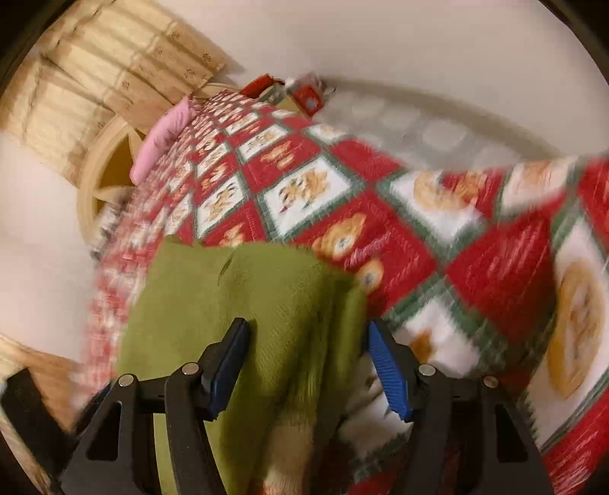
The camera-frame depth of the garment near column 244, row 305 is 11.8 cm.
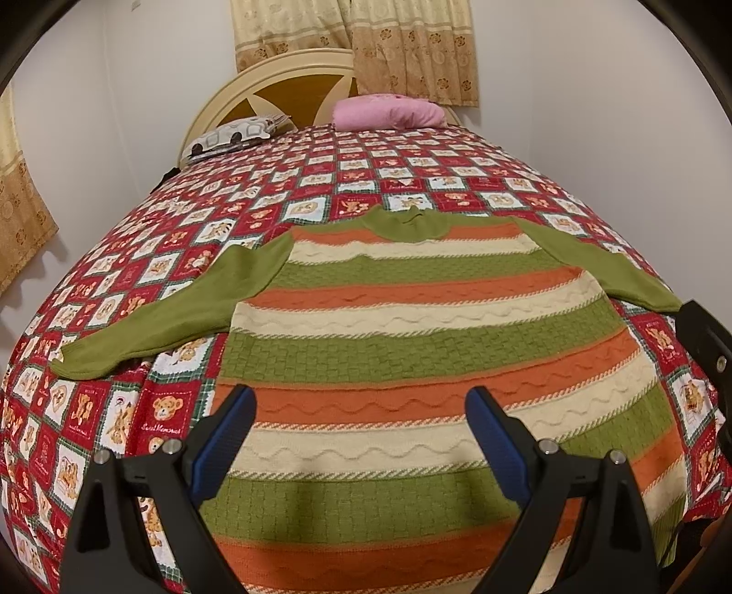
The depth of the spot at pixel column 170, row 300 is 33.1 cm.
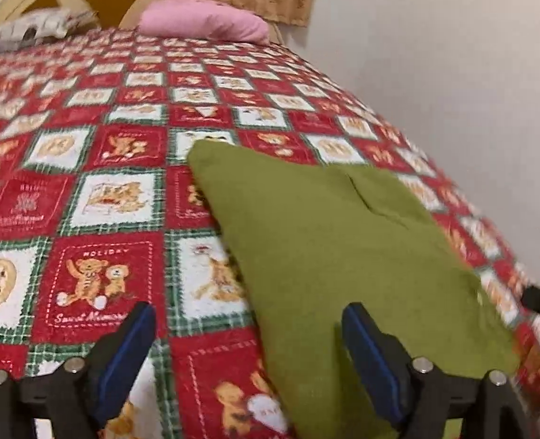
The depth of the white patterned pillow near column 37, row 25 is 72.3 cm.
